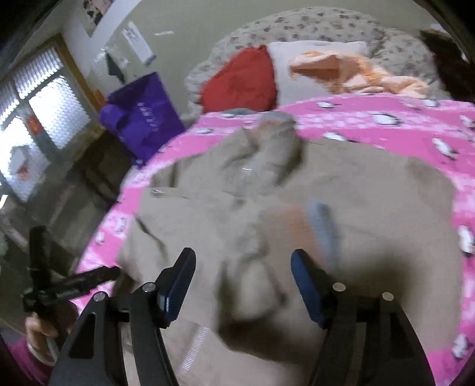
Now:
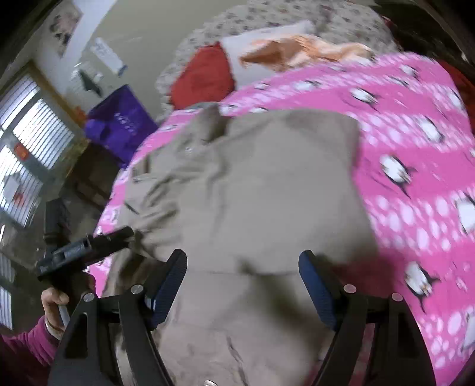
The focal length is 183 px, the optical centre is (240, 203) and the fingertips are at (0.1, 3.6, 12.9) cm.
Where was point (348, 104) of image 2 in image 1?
[434, 155]
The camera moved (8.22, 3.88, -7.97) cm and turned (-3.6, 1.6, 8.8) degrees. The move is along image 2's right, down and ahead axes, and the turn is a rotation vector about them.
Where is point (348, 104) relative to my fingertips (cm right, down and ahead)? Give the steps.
In image 1: (434, 155)
Lens distortion: too large to triangulate
Estimated depth ≈ 21.5 cm
Right of the camera ≈ 16.6 cm
Down from the camera ≈ -15.2 cm
From the fingertips = (right, down, depth) − fingertips = (16.6, -15.2, 21.5) − (0.1, 3.6, 12.9) = (16.5, -18.8, 8.6) cm
Between the fingers? no
